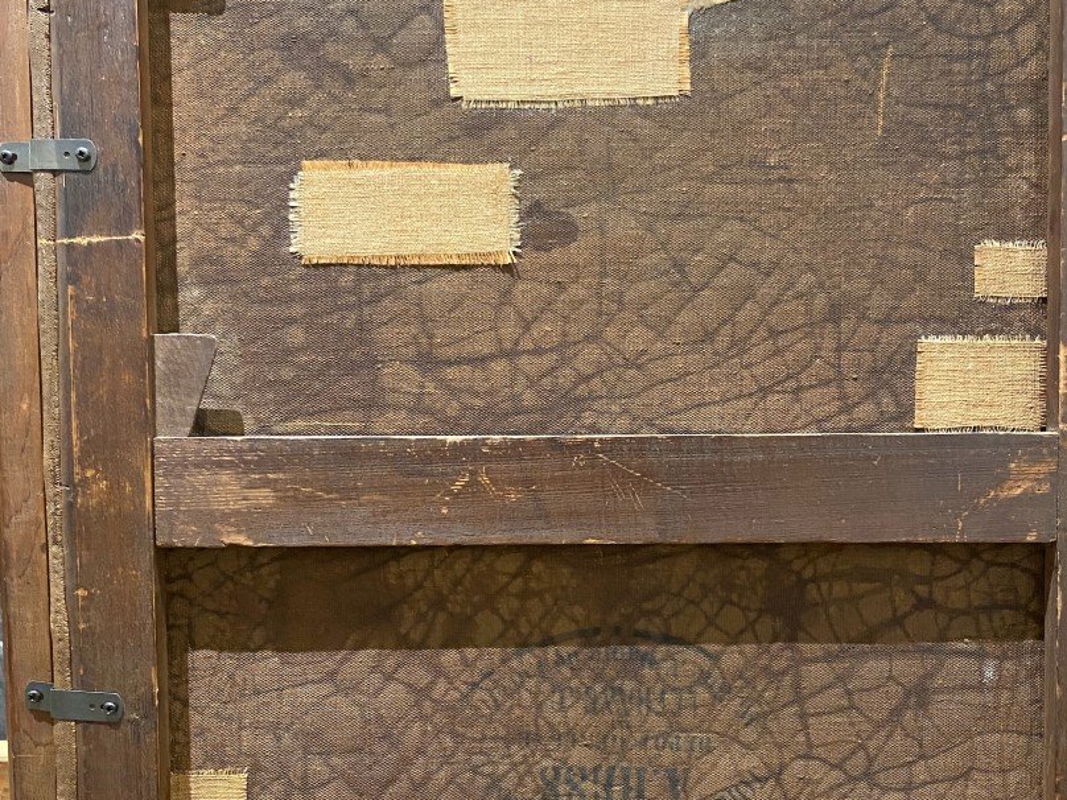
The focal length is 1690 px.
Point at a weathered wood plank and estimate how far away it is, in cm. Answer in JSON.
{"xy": [114, 475], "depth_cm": 85.7}
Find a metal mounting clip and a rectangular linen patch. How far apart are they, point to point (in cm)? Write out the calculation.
Metal mounting clip: pixel (73, 704), depth ≈ 86.4 cm
Rectangular linen patch: pixel (568, 38), depth ≈ 86.3 cm
Gap across the image ≈ 42.4 cm
Depth gap = 86.4 − 86.3 = 0.1 cm
Distance = √(gap across the image² + depth gap²) = √(42.4² + 0.1²) = 42.4 cm
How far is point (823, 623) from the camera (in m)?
0.88
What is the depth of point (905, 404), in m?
0.88
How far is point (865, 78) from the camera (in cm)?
86.8
